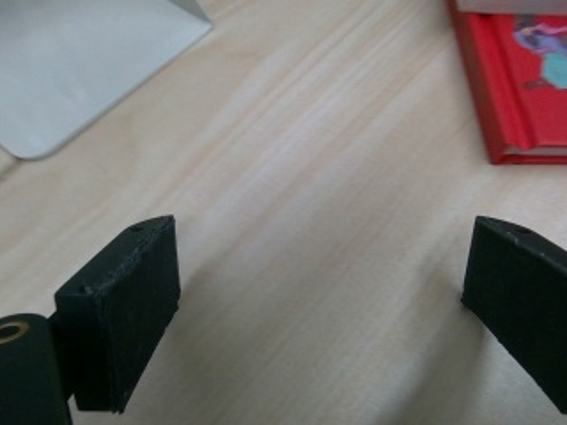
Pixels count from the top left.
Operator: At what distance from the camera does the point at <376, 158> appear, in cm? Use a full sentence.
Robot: The point at <376, 158> is at a depth of 12.3 cm.
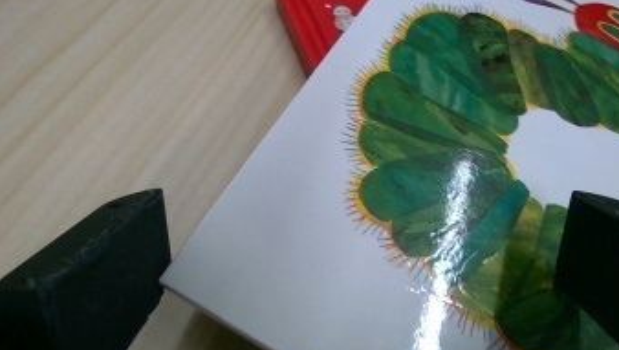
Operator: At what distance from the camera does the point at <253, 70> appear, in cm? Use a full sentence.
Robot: The point at <253, 70> is at a depth of 15.0 cm.
